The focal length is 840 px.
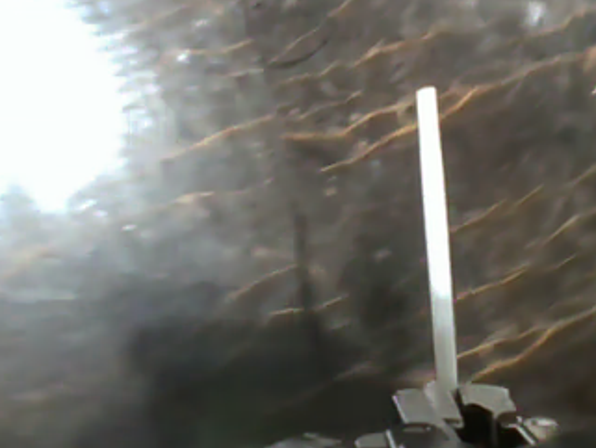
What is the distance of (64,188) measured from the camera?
0.427 meters

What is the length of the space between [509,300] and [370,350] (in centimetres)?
8.9

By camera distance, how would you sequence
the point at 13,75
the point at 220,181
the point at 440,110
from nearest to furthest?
the point at 13,75 → the point at 220,181 → the point at 440,110

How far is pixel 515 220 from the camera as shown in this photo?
48.9 cm

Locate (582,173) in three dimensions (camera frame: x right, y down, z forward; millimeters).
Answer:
(169, -30, 499)

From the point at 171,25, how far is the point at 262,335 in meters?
0.171

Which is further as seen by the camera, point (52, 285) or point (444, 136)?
point (444, 136)

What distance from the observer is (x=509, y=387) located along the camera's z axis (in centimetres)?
49.0

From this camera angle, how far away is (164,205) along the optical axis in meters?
0.439

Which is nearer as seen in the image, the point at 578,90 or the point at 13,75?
the point at 13,75

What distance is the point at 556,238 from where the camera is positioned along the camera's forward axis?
0.495 metres

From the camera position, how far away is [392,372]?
1.550ft

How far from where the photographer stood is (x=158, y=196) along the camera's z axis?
17.25 inches

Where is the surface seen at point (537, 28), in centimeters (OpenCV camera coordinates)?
(14.0, -11.4, 48.9)

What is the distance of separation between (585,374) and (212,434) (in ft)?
0.739

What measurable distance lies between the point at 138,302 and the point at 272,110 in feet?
0.405

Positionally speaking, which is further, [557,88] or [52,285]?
[557,88]

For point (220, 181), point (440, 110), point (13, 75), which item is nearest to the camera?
point (13, 75)

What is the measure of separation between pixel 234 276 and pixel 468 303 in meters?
0.138

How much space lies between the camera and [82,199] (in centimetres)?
42.9

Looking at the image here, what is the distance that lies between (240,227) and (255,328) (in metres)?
0.055

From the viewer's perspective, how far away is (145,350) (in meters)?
0.438

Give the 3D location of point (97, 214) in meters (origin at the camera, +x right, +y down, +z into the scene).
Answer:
(-0.103, -0.005, 0.431)
